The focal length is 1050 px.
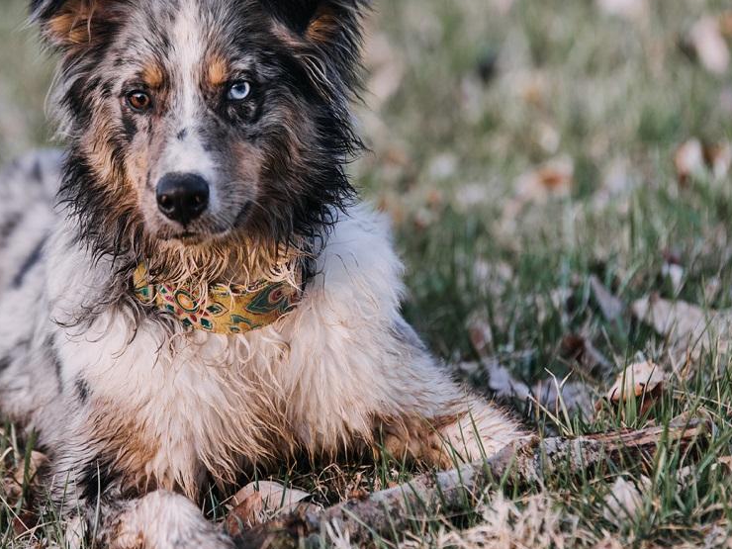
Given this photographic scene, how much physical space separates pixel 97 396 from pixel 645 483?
62.1 inches

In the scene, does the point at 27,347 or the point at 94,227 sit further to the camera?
the point at 27,347

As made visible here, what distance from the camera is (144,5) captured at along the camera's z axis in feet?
10.3

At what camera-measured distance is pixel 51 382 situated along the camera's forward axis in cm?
359

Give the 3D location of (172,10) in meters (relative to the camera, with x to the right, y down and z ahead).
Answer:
(-0.58, -0.80, 3.09)

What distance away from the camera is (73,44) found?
326 cm

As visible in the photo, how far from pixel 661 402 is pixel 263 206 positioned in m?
1.29

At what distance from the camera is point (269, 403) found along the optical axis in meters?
3.19

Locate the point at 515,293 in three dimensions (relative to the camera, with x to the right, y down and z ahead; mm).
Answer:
(575, 70, 4104)

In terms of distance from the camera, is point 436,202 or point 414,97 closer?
point 436,202

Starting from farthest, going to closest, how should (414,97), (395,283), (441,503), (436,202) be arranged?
1. (414,97)
2. (436,202)
3. (395,283)
4. (441,503)

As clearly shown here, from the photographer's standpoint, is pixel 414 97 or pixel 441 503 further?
pixel 414 97

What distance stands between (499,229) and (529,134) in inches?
44.2

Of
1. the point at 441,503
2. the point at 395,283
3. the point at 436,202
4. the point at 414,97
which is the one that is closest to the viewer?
the point at 441,503

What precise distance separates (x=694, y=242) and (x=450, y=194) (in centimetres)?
135

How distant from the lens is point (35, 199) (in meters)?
4.58

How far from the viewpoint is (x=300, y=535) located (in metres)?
2.76

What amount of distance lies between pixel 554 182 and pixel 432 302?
4.22 feet

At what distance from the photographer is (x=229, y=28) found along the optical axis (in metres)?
3.09

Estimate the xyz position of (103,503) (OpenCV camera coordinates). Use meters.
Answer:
(-0.76, 0.66, 3.02)

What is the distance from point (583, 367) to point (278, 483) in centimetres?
117

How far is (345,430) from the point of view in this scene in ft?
10.5

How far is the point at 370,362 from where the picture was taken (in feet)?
10.4
